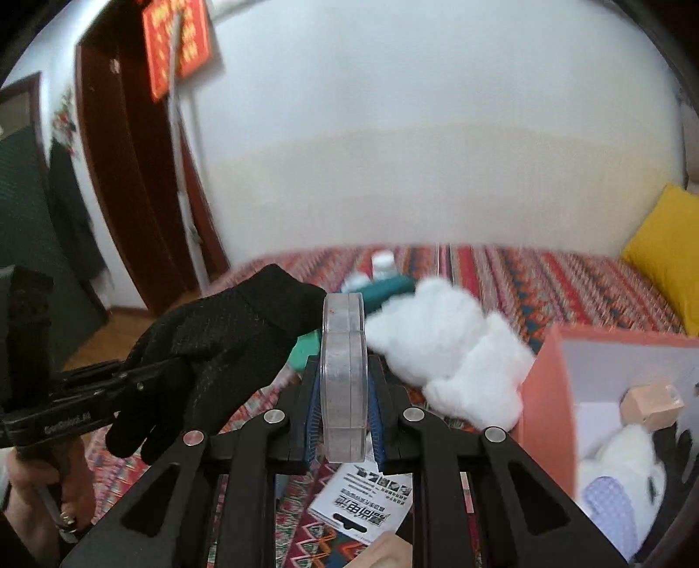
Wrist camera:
Give a pixel on the orange container, and its distance along the optical axis in m.
Answer:
[546, 393], 0.164 m
Which is the more distant of the printed card and the spot at [394, 175]?
Answer:
spot at [394, 175]
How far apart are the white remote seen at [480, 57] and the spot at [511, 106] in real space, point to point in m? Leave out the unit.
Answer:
no white remote in this image
Tell me the distance between the spot at [197, 209] and the spot at [258, 164]. Measure in m. Leave out the unit.
Answer:
0.305
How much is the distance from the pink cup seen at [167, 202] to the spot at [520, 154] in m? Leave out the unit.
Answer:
not visible
